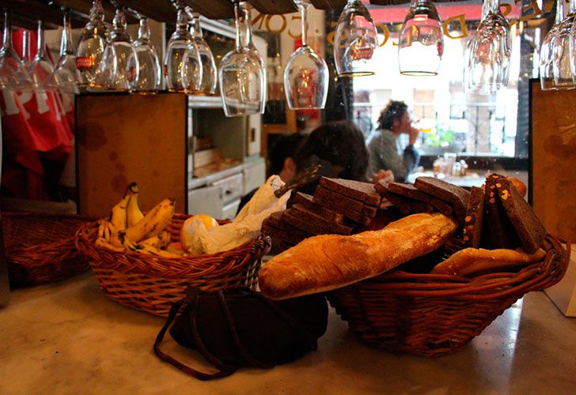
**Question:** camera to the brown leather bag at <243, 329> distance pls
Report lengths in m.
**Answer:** 1.161 m

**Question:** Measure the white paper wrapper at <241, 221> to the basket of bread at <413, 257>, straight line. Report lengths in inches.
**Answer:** 15.3 in

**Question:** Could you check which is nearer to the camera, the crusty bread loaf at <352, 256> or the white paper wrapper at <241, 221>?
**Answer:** The crusty bread loaf

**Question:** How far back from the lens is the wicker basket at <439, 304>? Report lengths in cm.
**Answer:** 113.3 cm

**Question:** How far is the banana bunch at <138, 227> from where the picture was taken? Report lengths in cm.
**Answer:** 144.1 cm

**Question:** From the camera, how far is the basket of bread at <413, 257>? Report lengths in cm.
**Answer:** 112.9 cm

